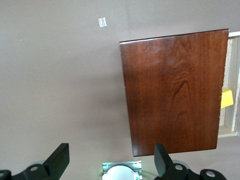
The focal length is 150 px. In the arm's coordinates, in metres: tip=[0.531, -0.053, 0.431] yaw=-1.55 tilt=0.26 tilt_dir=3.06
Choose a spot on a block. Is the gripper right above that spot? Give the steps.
Block: at (227, 97)
Spot straight below the gripper: (121, 69)
Error right in the picture ≈ 0.321 m
Error up in the picture ≈ -0.056 m
Picture right, in the arm's axes = (cos(yaw), sin(yaw)) = (cos(-1.55), sin(-1.55)) = (0.021, -1.000)
Picture up, in the arm's axes = (-sin(yaw), cos(yaw)) = (1.000, 0.021)
Move = error right * picture right + error up * picture up = 0.321 * (0.021, -1.000) + (-0.056) * (1.000, 0.021) = (-0.049, -0.322) m
Goal = tip + move = (0.531, -0.053) + (-0.049, -0.322) = (0.482, -0.375) m
Distance to move = sqrt((-0.049)^2 + (-0.322)^2) = 0.326 m
Lined up (within 0.02 m)? 0.326 >= 0.02, so no
